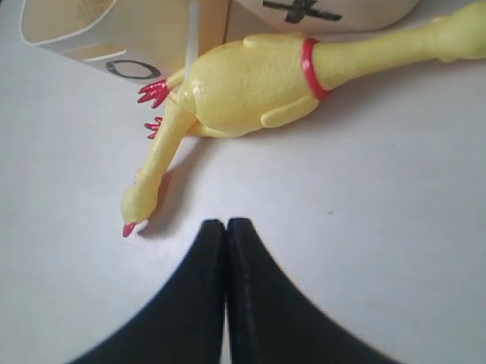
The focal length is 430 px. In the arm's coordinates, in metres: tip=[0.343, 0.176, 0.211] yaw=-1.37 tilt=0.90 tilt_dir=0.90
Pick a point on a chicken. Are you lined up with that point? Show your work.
Chicken: at (257, 82)
Where the gripper would land if lowered straight down: (436, 262)
Gap right in the image ~ -0.106 m
Gap up in the image ~ 0.139 m
Image right, in the arm's axes = (cos(yaw), sin(yaw)) = (cos(-1.37), sin(-1.37)) = (0.199, -0.980)
Image up, in the arm's axes = (-sin(yaw), cos(yaw)) = (0.980, 0.199)
Move = gap right * image right + gap up * image up = -0.106 * (0.199, -0.980) + 0.139 * (0.980, 0.199) = (0.115, 0.132) m
New position = tip + move = (0.343, 0.176) + (0.115, 0.132) = (0.458, 0.308) m
Length of the move = sqrt(0.115**2 + 0.132**2) = 0.175 m
Lined up (within 0.02 m)? 0.175 >= 0.02, so no
